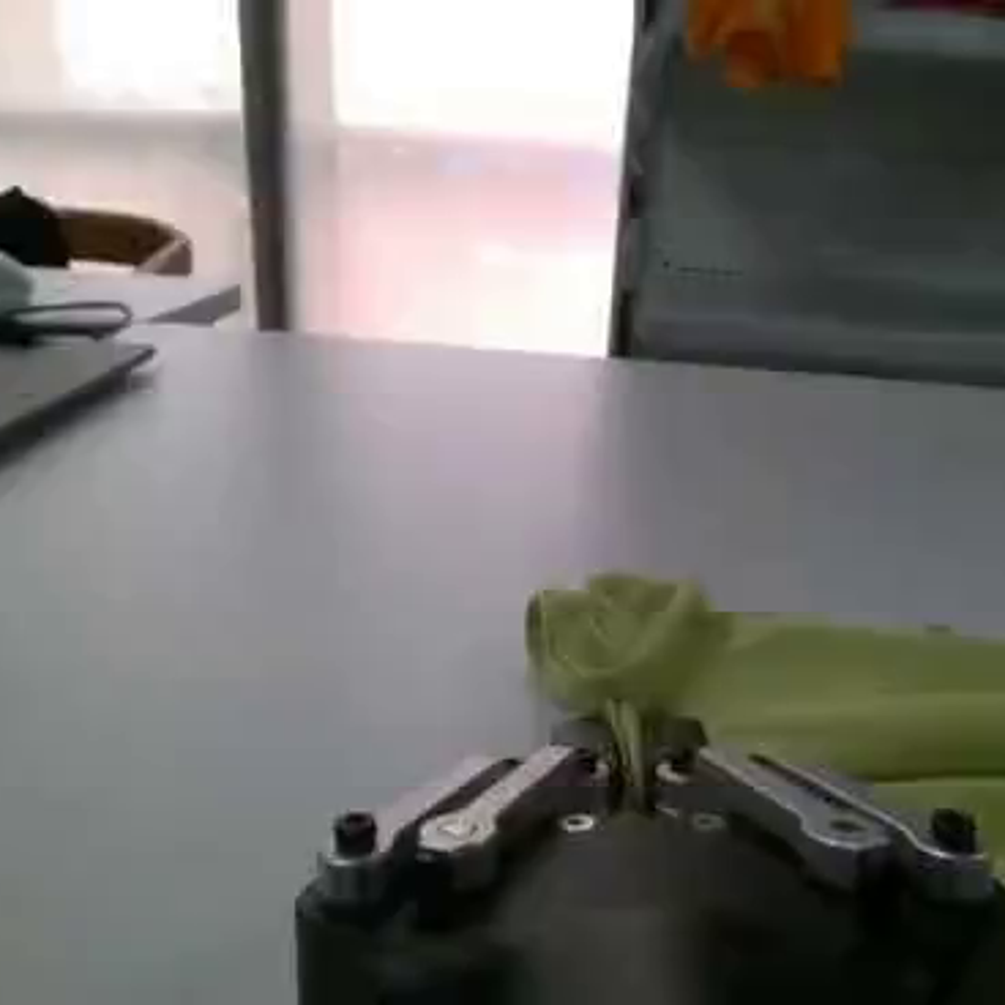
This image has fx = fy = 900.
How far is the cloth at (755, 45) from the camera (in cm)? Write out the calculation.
Actual span ≈ 17.7 cm
Endpoints: (686, 45), (845, 45)
Span in pixels = 845 − 686 = 159 px
Distance from the camera = focal length × actual span / span in pixels = 900 × 17.7 / 159 = 100.2 cm
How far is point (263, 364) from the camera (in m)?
0.557
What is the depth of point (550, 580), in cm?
30.9
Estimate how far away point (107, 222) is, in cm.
160.5
